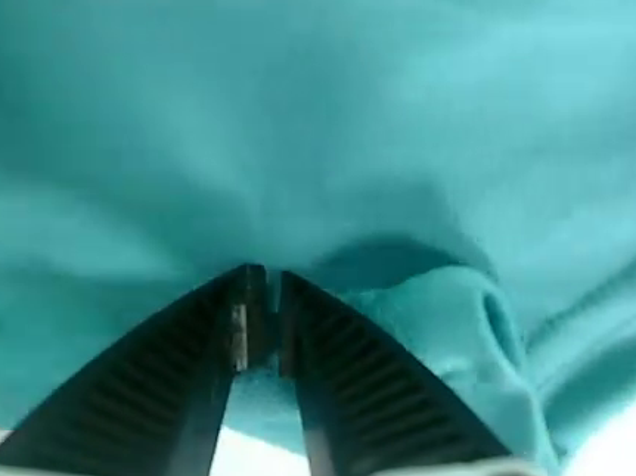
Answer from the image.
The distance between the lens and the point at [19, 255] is 14.0 cm.
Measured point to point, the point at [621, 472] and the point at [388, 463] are 11.5 cm apart.
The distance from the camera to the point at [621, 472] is 17.4 cm.
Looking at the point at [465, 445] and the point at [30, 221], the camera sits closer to the point at [465, 445].
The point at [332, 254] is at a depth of 13.9 cm.
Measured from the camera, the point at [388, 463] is 8.6 cm away.
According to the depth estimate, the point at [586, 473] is 17.6 cm from the camera.
